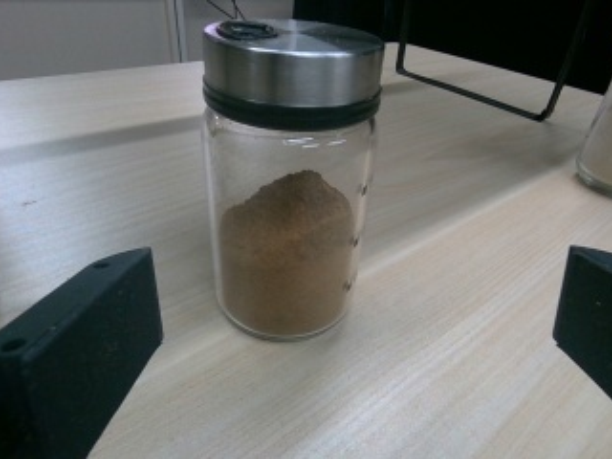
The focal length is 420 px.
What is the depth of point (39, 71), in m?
1.293
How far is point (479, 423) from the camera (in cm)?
13.1
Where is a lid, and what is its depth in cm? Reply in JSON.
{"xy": [293, 71], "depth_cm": 10.5}
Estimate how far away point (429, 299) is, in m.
0.177
